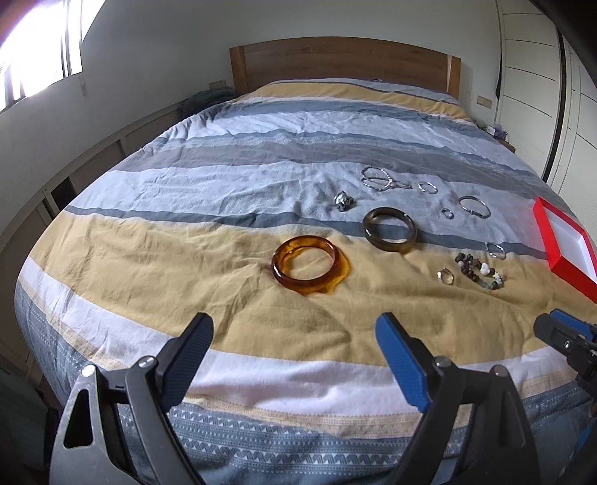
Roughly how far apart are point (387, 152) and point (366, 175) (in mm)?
166

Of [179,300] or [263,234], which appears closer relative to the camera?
[179,300]

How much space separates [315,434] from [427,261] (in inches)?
8.63

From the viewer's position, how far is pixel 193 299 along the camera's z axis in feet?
0.75

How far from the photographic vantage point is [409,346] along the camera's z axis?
8.1 centimetres

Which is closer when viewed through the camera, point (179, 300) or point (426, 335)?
point (426, 335)

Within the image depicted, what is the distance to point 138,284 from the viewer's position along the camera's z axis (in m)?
0.24

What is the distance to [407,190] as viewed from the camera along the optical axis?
0.36 meters

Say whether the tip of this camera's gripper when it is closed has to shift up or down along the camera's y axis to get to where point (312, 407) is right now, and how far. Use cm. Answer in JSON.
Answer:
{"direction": "down", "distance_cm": 8.5}

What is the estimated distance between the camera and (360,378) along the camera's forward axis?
162 millimetres

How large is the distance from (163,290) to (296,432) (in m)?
0.21

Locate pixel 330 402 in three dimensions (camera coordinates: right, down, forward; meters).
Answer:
(0.027, 0.117, 0.147)

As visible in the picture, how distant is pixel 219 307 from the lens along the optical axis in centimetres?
22.1

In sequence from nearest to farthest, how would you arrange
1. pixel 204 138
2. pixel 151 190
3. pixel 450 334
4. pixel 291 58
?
pixel 450 334
pixel 151 190
pixel 204 138
pixel 291 58

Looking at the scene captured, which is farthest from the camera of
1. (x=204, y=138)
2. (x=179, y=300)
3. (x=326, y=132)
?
(x=204, y=138)

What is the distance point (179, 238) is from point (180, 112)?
1853mm

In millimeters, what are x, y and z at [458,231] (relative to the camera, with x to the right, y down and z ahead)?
(246, -30, 282)

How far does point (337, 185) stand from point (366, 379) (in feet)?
0.98

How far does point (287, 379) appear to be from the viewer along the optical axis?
0.16 metres

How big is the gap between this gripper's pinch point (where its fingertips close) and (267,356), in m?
0.08

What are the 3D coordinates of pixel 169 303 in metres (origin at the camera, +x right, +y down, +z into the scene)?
(-0.140, 0.058, 0.225)

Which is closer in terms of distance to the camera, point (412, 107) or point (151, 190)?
point (151, 190)

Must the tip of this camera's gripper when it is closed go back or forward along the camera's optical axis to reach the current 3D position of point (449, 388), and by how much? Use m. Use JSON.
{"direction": "back", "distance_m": 0.079}

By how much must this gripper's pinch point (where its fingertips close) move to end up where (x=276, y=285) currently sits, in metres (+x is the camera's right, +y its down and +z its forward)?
(-0.019, 0.000, 0.103)

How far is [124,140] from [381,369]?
1.72 meters

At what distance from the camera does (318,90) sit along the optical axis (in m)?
1.15

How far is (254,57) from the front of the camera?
1335 millimetres
